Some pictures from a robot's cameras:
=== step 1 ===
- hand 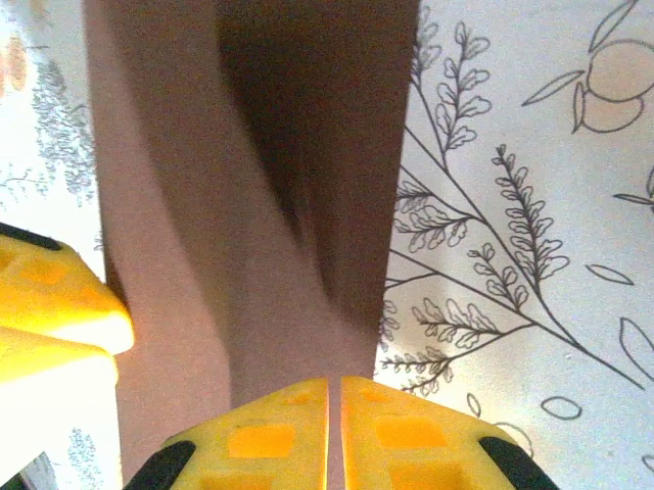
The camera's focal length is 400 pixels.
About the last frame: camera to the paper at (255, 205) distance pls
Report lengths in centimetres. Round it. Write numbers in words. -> eleven centimetres
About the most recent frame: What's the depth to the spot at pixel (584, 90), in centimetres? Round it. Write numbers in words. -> six centimetres
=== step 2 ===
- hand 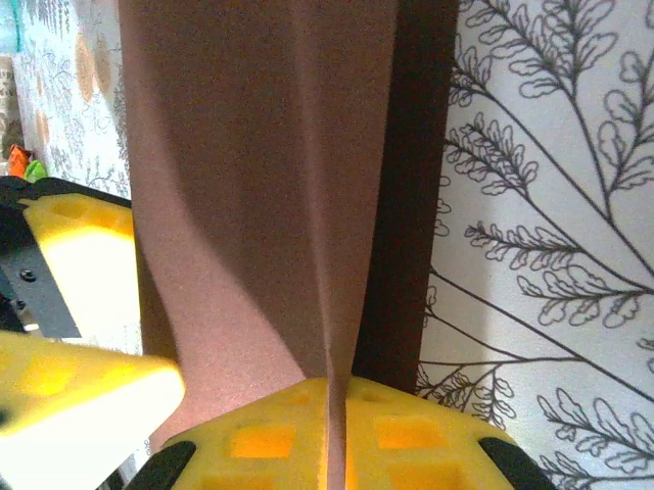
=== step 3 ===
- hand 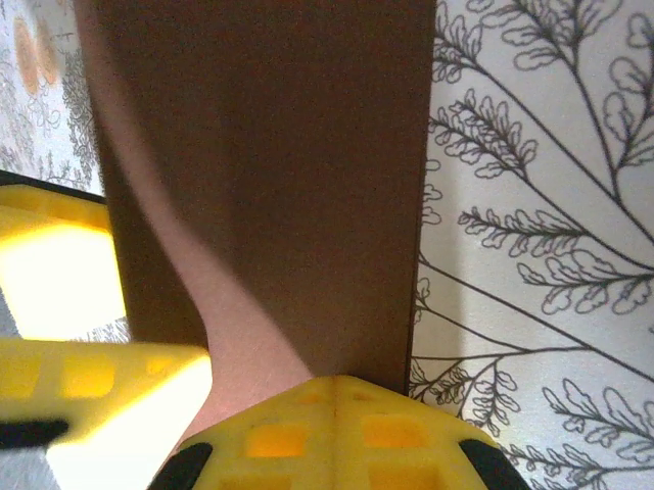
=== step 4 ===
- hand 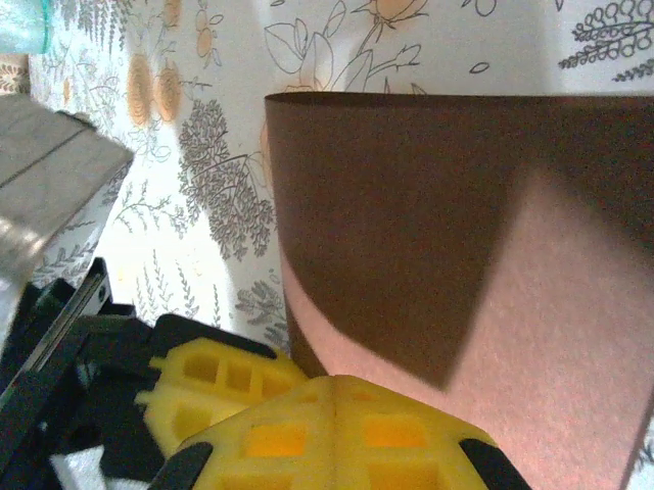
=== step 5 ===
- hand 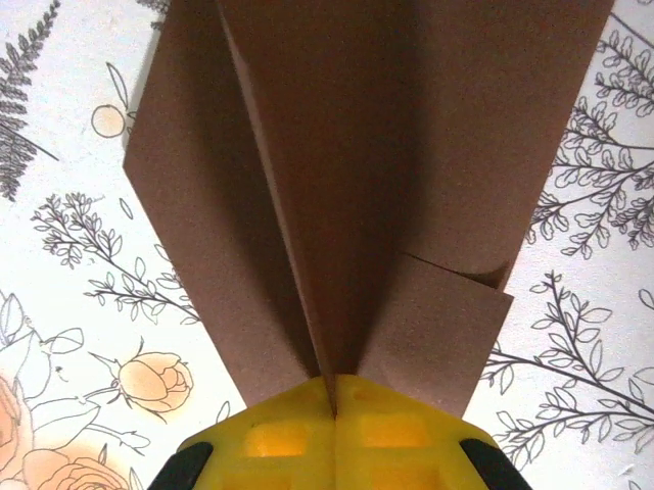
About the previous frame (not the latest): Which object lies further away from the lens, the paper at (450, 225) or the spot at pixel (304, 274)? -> the spot at pixel (304, 274)
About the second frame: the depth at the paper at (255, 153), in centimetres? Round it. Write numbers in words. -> ten centimetres
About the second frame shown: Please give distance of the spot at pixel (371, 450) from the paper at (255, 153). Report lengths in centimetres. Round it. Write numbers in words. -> seven centimetres
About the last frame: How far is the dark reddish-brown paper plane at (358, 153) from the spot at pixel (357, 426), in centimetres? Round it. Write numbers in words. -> six centimetres
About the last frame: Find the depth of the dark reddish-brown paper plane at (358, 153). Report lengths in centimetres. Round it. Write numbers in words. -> nine centimetres
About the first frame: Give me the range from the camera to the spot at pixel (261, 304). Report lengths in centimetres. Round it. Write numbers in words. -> twelve centimetres
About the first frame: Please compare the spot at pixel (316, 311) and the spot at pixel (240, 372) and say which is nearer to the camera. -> the spot at pixel (316, 311)
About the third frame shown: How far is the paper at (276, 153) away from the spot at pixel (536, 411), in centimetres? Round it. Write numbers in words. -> seven centimetres
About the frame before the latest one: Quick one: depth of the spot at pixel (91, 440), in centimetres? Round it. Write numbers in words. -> nine centimetres
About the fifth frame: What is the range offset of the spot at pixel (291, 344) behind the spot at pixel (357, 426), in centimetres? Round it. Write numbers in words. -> three centimetres
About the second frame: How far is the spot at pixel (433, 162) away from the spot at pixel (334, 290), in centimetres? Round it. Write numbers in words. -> three centimetres
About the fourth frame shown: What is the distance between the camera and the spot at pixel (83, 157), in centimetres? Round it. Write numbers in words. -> seven centimetres
